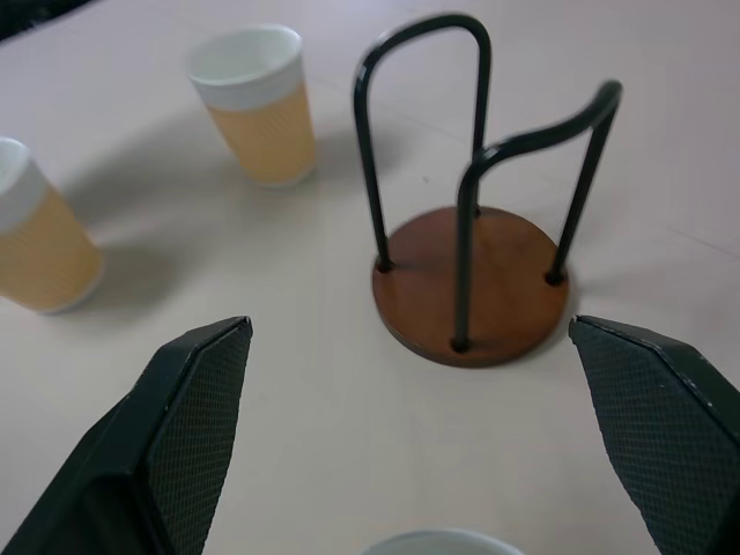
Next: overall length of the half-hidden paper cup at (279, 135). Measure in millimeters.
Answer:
98 mm
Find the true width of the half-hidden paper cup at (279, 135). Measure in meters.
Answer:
0.059 m
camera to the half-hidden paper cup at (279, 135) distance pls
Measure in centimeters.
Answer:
28.8 cm
